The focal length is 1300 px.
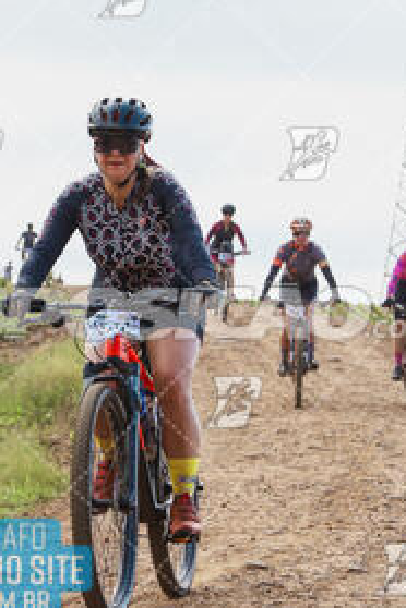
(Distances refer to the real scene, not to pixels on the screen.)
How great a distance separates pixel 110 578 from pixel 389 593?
1.58 metres

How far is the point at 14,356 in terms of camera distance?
21.4 m

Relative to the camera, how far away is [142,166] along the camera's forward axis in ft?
23.1

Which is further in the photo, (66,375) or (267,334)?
(267,334)

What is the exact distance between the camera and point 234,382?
1950cm

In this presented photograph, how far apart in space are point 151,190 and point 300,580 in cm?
247

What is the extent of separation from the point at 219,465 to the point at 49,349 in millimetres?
7127

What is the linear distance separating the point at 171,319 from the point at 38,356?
39.9ft

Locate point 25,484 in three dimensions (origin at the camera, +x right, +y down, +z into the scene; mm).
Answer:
(-1609, 1632, 11853)

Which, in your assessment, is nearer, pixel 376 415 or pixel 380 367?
pixel 376 415

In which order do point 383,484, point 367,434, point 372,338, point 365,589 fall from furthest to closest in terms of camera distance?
1. point 372,338
2. point 367,434
3. point 383,484
4. point 365,589

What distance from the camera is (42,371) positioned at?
17023 mm

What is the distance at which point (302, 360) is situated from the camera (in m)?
17.3

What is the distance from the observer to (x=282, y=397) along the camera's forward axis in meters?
18.1

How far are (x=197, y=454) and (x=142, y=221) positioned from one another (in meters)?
1.35

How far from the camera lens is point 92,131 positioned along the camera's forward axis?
6850 mm

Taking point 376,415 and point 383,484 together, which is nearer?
point 383,484

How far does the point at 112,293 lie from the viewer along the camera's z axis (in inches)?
280

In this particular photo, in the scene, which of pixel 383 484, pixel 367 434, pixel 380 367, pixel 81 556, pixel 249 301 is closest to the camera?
pixel 81 556

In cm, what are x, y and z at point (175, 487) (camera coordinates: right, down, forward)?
(-15, 101, 733)

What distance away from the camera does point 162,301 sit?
22.9 ft

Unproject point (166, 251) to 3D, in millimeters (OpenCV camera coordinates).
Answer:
(-196, -284, 7081)

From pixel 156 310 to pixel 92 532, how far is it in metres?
1.25
